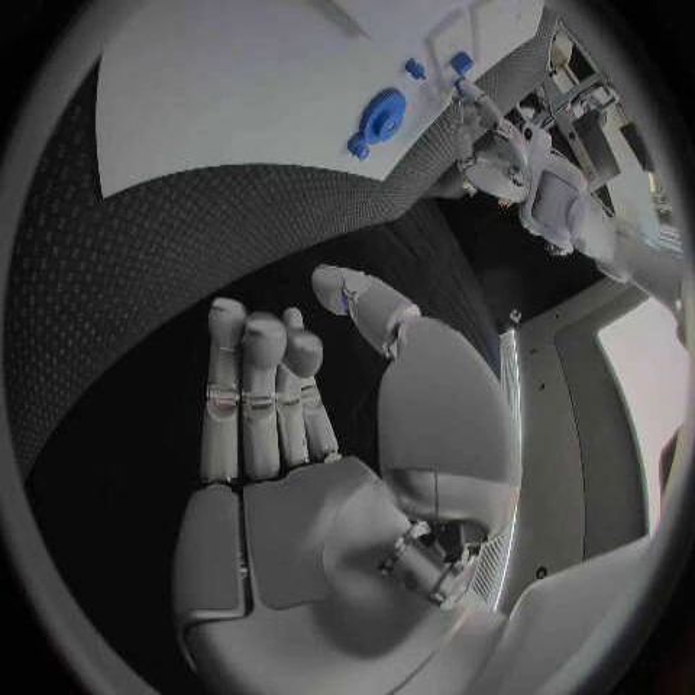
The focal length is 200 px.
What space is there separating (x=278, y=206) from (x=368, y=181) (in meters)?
0.185

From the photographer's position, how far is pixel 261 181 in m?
0.155

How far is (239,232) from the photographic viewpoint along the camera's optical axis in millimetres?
191

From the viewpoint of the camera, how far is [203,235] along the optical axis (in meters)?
0.151

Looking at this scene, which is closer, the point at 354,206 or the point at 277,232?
the point at 277,232

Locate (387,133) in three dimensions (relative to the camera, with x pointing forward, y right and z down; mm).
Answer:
(165, 50, -188)

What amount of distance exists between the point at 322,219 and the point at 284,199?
119 mm

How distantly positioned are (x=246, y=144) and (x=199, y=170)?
3.9 centimetres

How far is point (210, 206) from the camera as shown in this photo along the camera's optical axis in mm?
132

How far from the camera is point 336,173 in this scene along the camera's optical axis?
0.737 ft

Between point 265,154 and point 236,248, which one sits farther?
point 236,248

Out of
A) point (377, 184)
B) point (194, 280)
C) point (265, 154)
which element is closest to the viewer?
point (265, 154)

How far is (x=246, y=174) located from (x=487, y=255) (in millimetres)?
3458

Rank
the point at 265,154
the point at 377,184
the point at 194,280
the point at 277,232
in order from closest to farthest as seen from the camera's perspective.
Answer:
the point at 265,154 < the point at 194,280 < the point at 277,232 < the point at 377,184

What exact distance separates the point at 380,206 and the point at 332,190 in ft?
0.797

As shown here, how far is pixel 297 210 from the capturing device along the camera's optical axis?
240 mm

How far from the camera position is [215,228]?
0.156m

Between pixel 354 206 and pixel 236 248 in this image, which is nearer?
pixel 236 248

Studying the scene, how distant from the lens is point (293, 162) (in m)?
0.155

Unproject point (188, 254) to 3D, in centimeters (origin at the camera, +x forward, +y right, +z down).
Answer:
(15.2, -15.3, -7.3)

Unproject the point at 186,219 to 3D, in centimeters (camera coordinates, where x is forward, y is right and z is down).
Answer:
(12.0, -13.1, -8.5)

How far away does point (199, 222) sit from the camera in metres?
0.135

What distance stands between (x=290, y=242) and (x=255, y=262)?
6.5cm
